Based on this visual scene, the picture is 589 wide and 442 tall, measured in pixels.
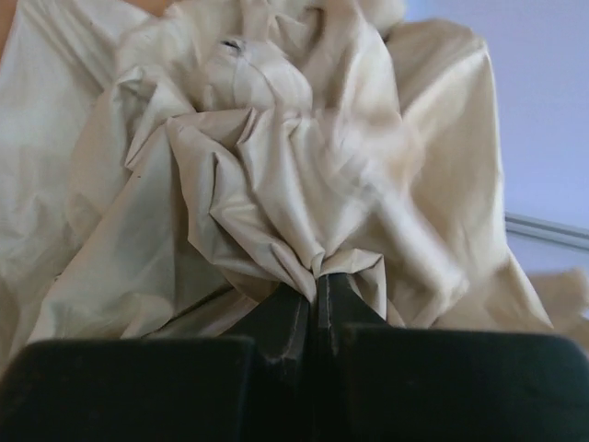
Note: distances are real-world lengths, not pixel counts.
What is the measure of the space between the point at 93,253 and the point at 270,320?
2.84 inches

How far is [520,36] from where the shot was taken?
1.470 feet

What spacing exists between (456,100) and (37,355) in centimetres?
15.0

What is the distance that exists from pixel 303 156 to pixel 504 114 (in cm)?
53.8

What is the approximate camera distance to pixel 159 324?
0.136m

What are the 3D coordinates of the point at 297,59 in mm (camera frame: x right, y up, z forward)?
(1, 60, 145)

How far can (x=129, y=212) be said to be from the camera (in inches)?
4.99

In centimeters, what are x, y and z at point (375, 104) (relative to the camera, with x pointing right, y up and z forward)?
(2.6, 3.7, 12.6)

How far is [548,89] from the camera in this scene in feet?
1.578

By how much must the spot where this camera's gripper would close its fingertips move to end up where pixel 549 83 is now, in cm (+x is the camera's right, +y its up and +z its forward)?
(31.8, 18.9, 32.4)

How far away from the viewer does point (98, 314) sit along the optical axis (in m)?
0.133

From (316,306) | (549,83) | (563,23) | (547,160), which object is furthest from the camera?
(547,160)

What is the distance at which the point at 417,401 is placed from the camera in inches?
1.19

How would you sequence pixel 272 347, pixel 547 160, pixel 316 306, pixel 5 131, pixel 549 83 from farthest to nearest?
pixel 547 160, pixel 549 83, pixel 5 131, pixel 316 306, pixel 272 347

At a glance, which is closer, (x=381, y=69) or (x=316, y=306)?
(x=316, y=306)

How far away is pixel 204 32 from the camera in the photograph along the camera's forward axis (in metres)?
0.160

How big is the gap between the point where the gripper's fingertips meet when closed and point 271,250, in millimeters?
43

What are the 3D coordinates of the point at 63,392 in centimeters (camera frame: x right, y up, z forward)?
(-1.9, -1.4, 3.2)

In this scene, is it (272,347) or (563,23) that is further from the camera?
(563,23)

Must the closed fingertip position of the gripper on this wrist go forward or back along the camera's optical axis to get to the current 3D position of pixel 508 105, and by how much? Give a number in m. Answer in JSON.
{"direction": "forward", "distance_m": 0.377}

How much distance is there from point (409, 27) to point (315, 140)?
0.286 feet

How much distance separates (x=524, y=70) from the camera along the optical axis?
18.80 inches

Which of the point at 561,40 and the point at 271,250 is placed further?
the point at 561,40

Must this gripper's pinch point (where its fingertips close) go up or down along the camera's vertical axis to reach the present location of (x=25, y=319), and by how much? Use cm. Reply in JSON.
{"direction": "down", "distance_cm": 2.1}

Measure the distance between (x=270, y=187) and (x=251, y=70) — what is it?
45mm

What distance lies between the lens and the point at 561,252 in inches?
25.61

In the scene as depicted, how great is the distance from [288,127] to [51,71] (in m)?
0.123
